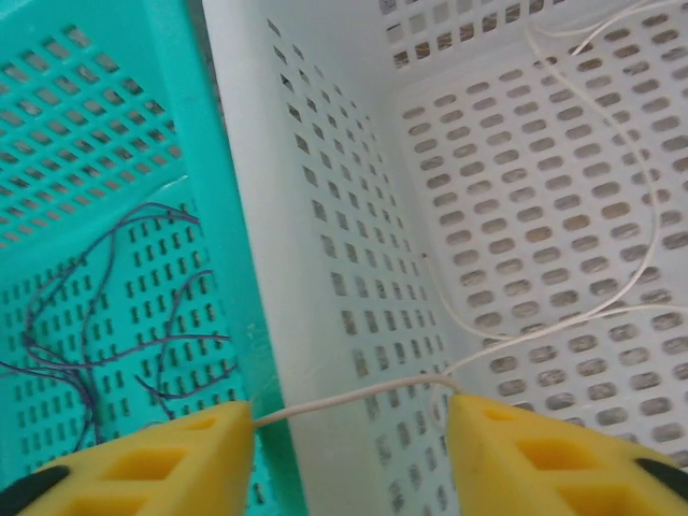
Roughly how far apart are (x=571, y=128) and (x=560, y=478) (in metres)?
0.169

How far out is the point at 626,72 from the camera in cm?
18.3

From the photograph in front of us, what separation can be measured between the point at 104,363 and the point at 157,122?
13.4 centimetres

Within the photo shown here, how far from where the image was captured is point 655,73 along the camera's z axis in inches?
7.07

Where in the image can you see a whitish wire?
[356, 392]

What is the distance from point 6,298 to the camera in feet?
0.843

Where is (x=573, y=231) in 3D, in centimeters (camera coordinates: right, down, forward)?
(9.7, -1.1, 17.7)

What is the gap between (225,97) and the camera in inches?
4.39

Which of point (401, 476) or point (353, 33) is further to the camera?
point (353, 33)

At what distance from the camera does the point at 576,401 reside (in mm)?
166

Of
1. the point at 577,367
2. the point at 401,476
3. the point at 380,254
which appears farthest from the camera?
the point at 577,367

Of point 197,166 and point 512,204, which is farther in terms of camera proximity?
point 512,204

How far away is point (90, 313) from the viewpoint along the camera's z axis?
0.779ft

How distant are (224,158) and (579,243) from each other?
14.8cm

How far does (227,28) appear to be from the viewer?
0.116 metres

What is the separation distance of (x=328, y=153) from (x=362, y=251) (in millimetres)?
33

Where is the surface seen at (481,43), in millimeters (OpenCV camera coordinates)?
(63, -100, 194)

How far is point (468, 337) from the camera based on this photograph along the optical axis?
0.591 feet
